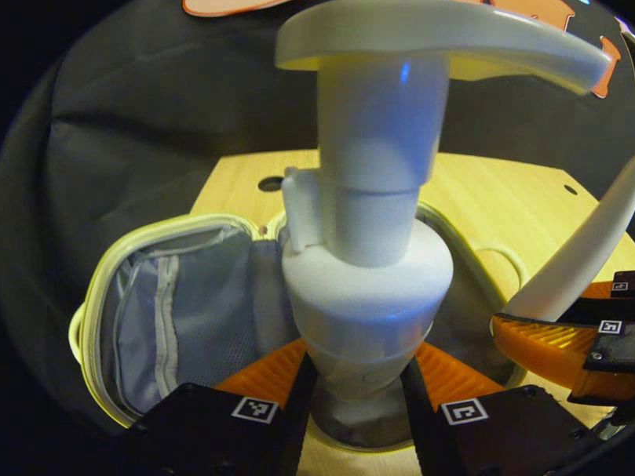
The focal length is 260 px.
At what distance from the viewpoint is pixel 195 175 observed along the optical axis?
592 mm

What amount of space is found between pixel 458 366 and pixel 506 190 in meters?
0.539

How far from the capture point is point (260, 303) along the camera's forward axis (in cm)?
21.4

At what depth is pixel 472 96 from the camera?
0.393 metres

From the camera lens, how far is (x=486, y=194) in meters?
0.430

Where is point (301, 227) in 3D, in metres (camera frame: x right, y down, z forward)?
(-0.005, -0.004, 0.076)

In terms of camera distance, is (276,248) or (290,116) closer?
(276,248)

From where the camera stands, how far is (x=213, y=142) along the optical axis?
1.651 ft

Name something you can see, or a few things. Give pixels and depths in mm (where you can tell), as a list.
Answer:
- suitcase [118, 325]
- pump bottle [366, 263]: 72 mm

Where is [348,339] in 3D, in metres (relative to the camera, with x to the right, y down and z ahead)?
(0.009, 0.036, 0.073)

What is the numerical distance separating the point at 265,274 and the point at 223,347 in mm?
95

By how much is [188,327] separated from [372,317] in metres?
0.243

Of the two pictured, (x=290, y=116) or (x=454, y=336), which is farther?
(x=290, y=116)

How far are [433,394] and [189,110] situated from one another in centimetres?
59.1

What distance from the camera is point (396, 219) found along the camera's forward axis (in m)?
0.062

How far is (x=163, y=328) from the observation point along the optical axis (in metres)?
0.230

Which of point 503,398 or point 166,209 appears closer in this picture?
point 503,398

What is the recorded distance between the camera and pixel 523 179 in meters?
0.474
